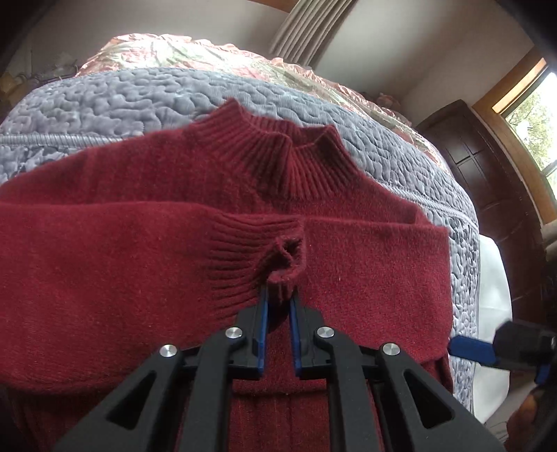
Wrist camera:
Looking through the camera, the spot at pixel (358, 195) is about 19.9 cm away.
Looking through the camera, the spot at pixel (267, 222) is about 14.5 cm away.
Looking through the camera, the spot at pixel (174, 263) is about 11.5 cm away.
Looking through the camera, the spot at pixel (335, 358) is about 6.2 cm away.
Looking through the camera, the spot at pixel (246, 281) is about 12.9 cm away.
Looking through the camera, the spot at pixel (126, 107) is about 14.8 cm away.
